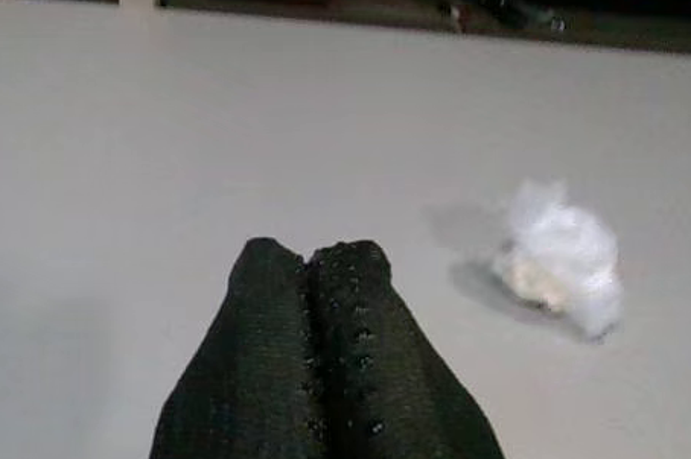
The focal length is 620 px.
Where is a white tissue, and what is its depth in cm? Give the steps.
Pixel: (557, 257)
Edges: (540, 304), (592, 213)
Size in the image = √((592 − 540)² + (304 − 213)²) = 105 px
Actual size ≈ 4.3 cm
Distance from the camera = focal length × actual size ÷ size in the image = 620 × 4.3 ÷ 105 = 25.4 cm
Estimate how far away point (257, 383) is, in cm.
6.4
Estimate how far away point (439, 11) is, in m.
1.04
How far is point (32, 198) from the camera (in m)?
0.31
